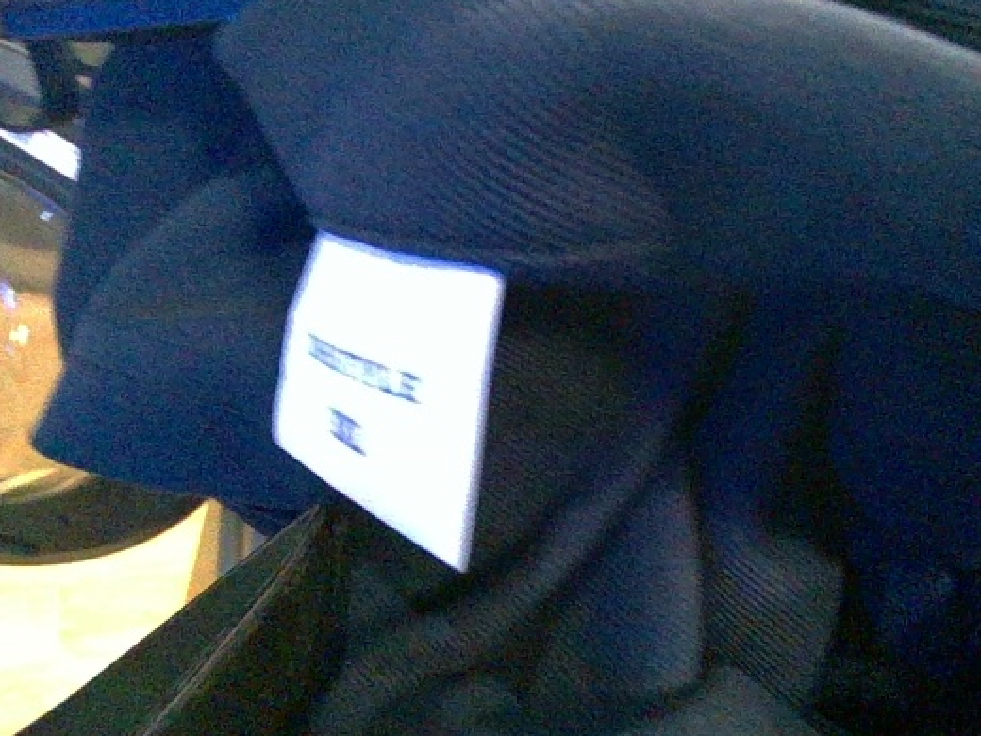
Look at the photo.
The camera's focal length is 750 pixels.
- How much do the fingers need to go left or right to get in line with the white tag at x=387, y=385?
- 2.5cm to the left
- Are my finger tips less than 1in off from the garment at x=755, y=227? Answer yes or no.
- no
